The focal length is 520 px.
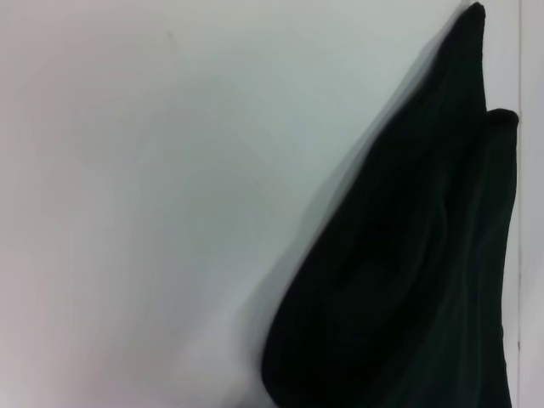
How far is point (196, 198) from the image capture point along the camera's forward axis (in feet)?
0.44

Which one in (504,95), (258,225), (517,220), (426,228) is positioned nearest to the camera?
(258,225)

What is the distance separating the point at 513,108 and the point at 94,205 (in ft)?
1.05

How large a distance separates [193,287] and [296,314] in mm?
53

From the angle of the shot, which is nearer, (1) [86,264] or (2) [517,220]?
(1) [86,264]

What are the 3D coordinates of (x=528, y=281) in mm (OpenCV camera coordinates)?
(253, 72, 504)

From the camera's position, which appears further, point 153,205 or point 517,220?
point 517,220

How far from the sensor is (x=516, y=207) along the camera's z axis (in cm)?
40.8

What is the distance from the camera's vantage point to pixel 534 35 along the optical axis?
0.35 m

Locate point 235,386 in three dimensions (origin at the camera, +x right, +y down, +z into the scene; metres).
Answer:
(-0.010, 0.057, 0.165)

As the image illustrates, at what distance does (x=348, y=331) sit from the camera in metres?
0.18

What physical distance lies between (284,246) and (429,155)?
90 millimetres

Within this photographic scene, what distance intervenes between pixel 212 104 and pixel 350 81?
0.07 metres

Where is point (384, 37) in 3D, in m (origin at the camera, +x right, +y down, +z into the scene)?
(0.044, -0.063, 0.194)

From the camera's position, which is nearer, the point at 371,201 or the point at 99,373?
the point at 99,373

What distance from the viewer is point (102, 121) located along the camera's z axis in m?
0.11

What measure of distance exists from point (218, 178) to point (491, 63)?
0.727ft

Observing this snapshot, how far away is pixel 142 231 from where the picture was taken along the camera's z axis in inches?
4.81

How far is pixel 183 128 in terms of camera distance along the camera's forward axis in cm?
12.6

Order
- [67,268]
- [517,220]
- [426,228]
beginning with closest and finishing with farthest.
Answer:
[67,268], [426,228], [517,220]

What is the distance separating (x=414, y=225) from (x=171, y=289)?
10.2 centimetres

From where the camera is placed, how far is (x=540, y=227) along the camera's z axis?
19.56 inches

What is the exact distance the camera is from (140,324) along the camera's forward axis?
12.8 cm
